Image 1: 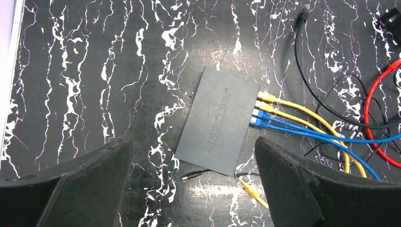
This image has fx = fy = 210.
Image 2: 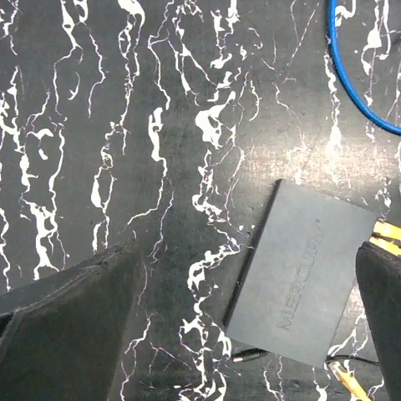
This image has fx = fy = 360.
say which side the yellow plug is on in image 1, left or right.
Right

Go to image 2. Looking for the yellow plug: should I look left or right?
Right

